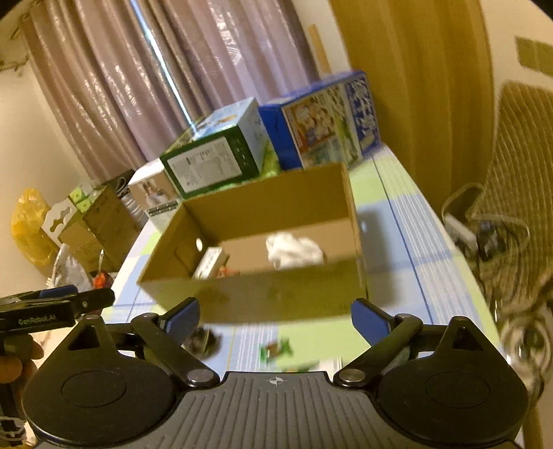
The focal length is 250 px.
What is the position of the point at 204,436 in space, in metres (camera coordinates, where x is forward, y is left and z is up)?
(0.037, 0.013, -0.038)

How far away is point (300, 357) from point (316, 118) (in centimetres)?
48.6

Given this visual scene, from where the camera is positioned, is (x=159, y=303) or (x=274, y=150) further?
(x=274, y=150)

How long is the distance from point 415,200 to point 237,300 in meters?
0.420

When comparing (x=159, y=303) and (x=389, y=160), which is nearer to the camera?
(x=159, y=303)

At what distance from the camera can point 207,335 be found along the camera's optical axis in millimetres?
389

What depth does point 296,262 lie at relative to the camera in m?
0.429

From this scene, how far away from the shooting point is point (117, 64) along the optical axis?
1.138m

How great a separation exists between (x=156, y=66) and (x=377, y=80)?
126.8 cm

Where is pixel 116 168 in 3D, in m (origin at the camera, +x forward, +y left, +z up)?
(1.697, 1.230, 0.537)

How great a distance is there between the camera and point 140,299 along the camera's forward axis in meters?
0.556

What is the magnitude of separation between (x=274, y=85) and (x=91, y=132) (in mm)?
1464

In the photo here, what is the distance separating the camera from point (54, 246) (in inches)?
46.54

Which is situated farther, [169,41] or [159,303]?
[169,41]

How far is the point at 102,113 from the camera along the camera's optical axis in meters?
1.363

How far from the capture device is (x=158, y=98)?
1.311m

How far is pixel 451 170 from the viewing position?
2.527ft
